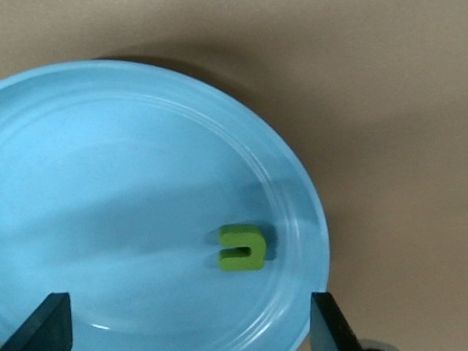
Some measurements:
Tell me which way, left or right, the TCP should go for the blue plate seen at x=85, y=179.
left
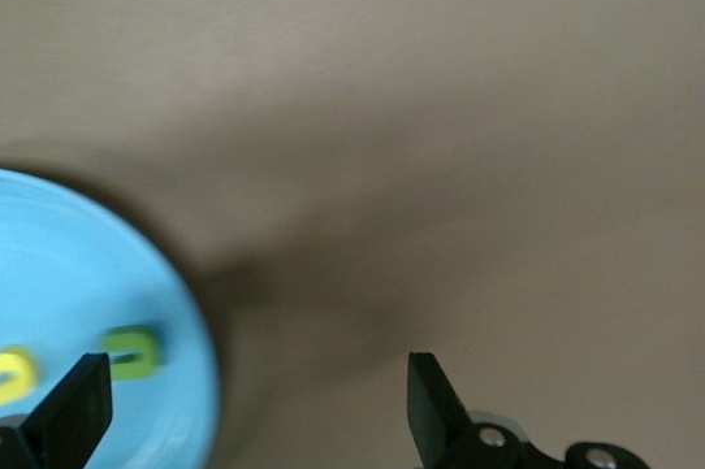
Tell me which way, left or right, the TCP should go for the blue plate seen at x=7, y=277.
left
